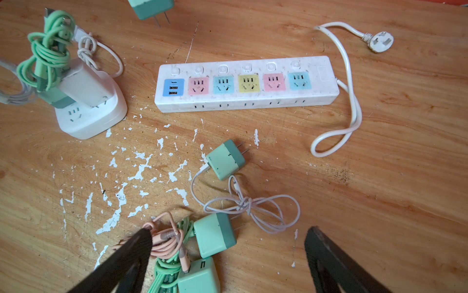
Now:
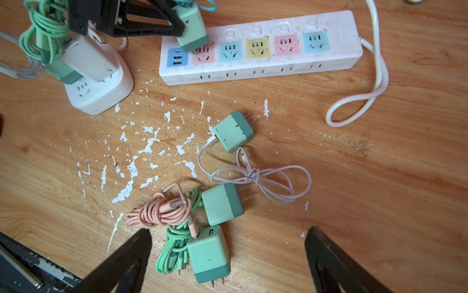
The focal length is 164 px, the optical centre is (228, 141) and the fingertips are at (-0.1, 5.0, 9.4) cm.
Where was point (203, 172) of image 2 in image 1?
[195, 200]
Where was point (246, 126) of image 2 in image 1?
[238, 155]
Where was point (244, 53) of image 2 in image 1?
[236, 87]
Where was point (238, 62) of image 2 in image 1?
[231, 94]
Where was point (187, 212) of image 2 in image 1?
[179, 244]
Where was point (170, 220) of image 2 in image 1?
[160, 253]
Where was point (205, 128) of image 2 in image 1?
[198, 155]
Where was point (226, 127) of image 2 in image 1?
[219, 156]
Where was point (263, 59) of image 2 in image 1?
[253, 93]
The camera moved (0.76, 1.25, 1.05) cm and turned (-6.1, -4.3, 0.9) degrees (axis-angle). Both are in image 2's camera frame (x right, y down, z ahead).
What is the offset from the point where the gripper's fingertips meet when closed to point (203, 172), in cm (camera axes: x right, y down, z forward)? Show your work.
In image 1: (195, 200)
Lens distortion: small
Without the rotation = (195, 200) rotated by (6.1, 4.3, -0.9) degrees = (209, 181)
Shift in y = 181 - 172 = 9 px, too small to triangulate
Depth ~ 24.2 cm
Right of the camera ~ -3.7 cm
Down from the camera ~ 4.2 cm
Offset = (right, down, depth) - fingertips = (-3.7, 4.2, 24.2) - (-0.1, 5.0, 9.4) = (-3.6, -0.8, 14.8) cm
Between the fingers? no
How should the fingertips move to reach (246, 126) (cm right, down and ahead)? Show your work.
In image 1: (238, 155)
Lens distortion: small, but non-square pixels can throw off triangulation
Depth ~ 22.4 cm
Right of the camera = (x - centre x) * depth / focal length = (246 - 228) * 22.4 / 164 = 2.5 cm
Down from the camera = (y - centre y) * depth / focal length = (126 - 141) * 22.4 / 164 = -2.0 cm
Offset = (right, down, depth) - fingertips = (2.5, -2.0, 22.4) - (-0.1, 5.0, 9.4) = (2.6, -7.0, 13.0) cm
Between the fingers? no
